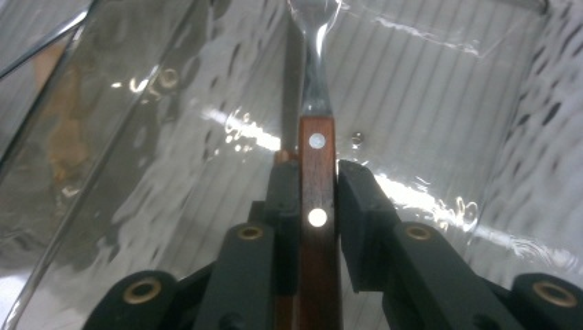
Work out how far the wooden-handled utensil at column 316, row 180 is from the camera's viewpoint. Measure in centimeters. Roughly is fine.
9 centimetres
How far off is pixel column 457, row 72 from whoever took this picture, in centimeters? Roughly is fine.
18 centimetres
In the actual world, the wooden-handled utensil at column 316, row 180 is how far from pixel column 366, row 92, in centimeters? Roughly is fine.
11 centimetres
Q: distance between pixel column 292, row 19 and pixel column 65, row 26, in centimeters? Roughly is fine.
16 centimetres
Tell me the distance from the viewpoint to pixel column 65, row 26. Measure in centimeters. Roughly is fine.
20 centimetres
